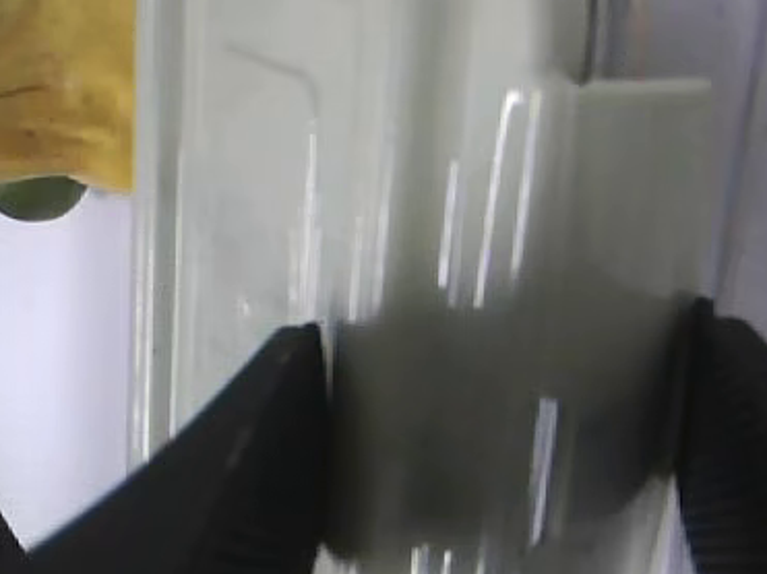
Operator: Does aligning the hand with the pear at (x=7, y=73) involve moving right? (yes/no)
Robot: no
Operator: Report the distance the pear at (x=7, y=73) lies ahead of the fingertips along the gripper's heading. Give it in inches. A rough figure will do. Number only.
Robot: 3
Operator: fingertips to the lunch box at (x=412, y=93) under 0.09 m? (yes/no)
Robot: yes
